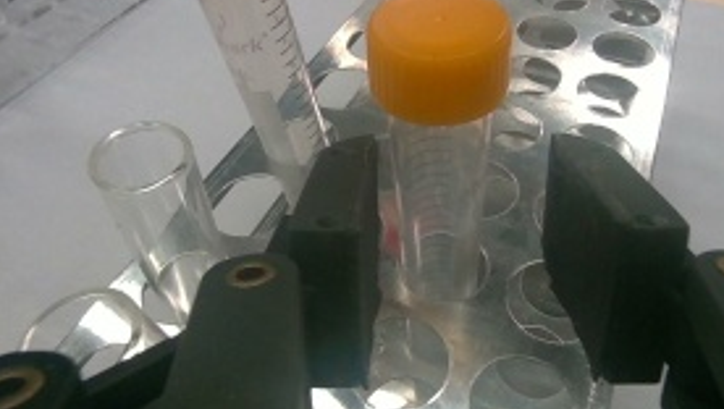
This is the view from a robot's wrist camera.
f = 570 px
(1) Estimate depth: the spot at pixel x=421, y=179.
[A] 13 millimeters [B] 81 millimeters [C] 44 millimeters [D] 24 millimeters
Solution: B
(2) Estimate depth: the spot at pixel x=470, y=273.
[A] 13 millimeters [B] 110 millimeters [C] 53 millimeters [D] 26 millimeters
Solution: B
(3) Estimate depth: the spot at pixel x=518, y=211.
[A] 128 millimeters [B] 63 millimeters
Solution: A
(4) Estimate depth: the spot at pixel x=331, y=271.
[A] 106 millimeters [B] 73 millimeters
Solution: B
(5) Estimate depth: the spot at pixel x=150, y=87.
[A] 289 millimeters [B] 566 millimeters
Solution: A
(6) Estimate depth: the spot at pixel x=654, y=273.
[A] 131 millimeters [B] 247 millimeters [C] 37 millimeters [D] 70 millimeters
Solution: D
